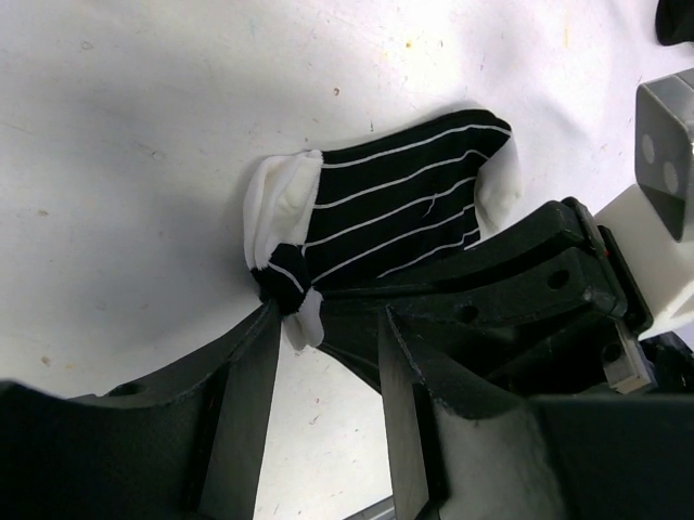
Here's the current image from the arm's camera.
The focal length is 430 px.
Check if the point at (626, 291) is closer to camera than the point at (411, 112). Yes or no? yes
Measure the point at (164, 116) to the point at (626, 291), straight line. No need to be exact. ~16 centimeters
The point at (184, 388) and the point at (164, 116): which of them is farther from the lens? the point at (164, 116)
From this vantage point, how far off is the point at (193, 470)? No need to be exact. ~7 centimeters
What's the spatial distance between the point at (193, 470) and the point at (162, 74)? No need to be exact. ~11 centimeters
